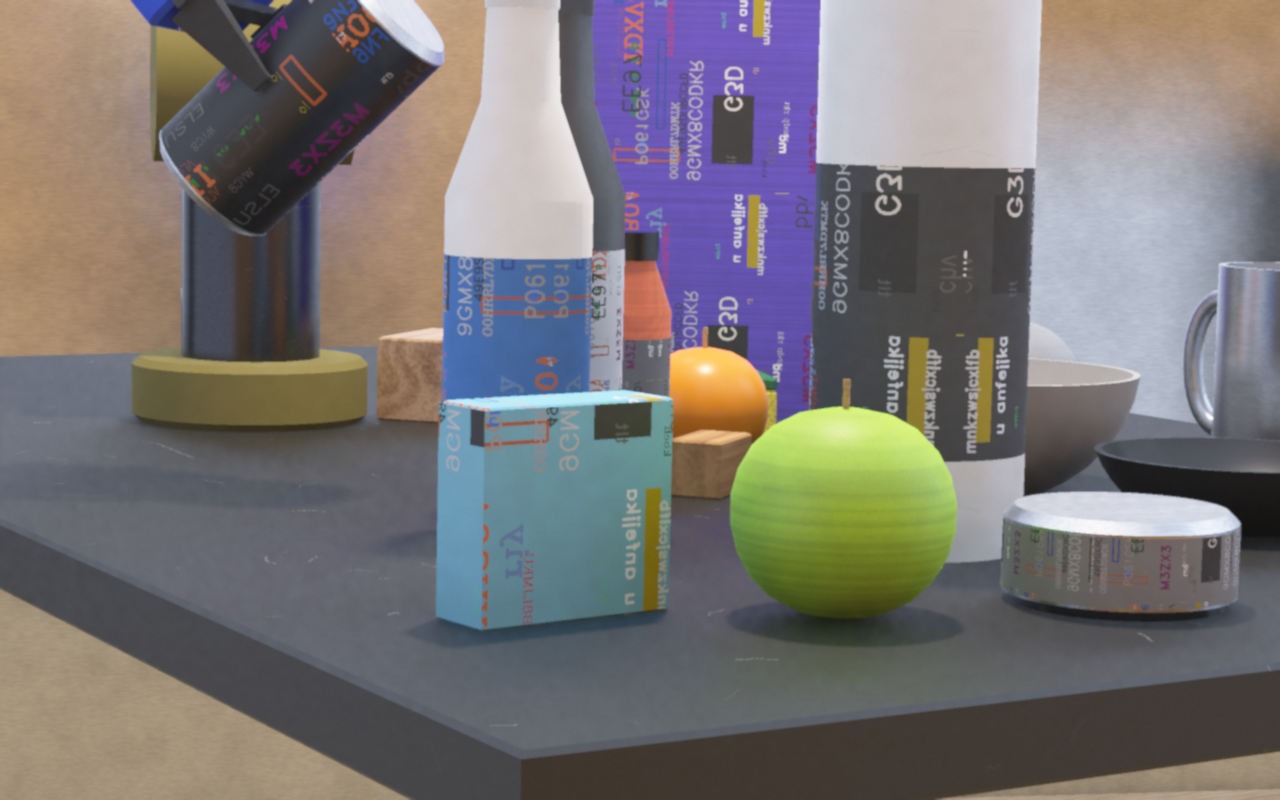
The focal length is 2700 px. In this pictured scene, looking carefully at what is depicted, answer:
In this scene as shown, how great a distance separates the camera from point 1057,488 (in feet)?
4.224

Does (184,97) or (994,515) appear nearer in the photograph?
(994,515)

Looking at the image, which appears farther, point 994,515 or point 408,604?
point 994,515

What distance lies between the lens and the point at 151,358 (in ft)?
4.822

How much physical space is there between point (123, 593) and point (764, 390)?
0.420 metres

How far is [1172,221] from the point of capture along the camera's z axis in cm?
385.5

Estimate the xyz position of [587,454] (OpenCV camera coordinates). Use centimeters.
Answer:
(-1.8, 1.9, 92.1)

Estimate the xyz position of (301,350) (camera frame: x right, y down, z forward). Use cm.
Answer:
(-18.5, -2.7, 147.6)

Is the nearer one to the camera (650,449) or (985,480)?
(650,449)

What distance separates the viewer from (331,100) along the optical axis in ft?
3.862

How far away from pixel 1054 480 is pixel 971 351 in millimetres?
206

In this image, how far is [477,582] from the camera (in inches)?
35.52

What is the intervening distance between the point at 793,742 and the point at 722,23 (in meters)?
0.769

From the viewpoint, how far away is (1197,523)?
94.9 cm

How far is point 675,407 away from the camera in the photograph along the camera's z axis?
130.4cm

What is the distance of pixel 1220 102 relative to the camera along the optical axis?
12.629 ft

